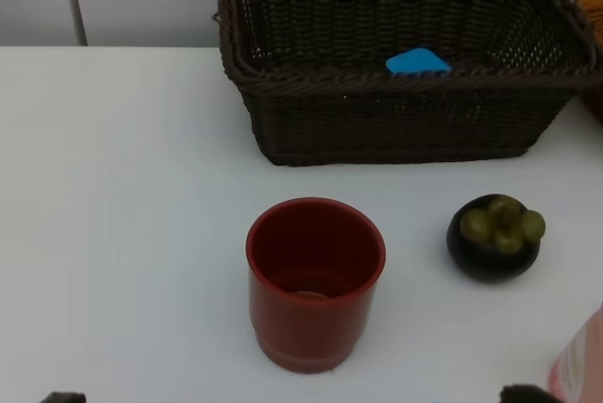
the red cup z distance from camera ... 43.7 centimetres.
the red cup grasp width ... 7.5 centimetres.
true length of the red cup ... 11.7 centimetres.
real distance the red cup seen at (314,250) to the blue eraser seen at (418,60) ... 27.1 centimetres.
